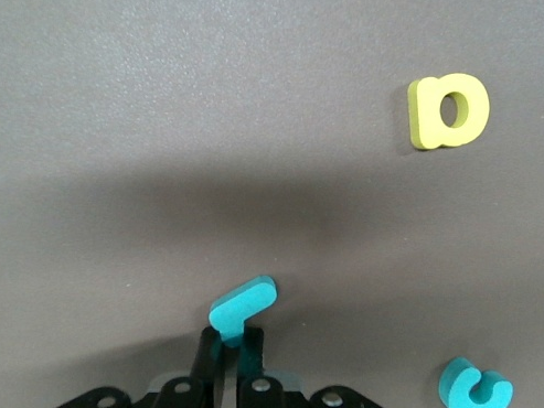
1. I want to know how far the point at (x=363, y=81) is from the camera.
Roughly 14.7 centimeters
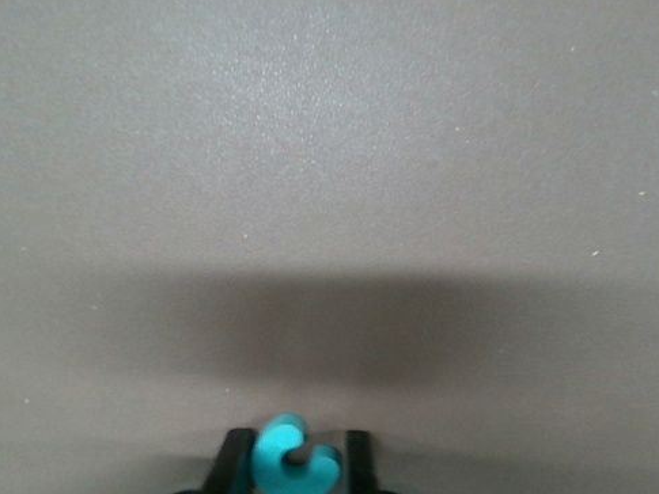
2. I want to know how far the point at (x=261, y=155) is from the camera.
Roughly 14.7 centimeters
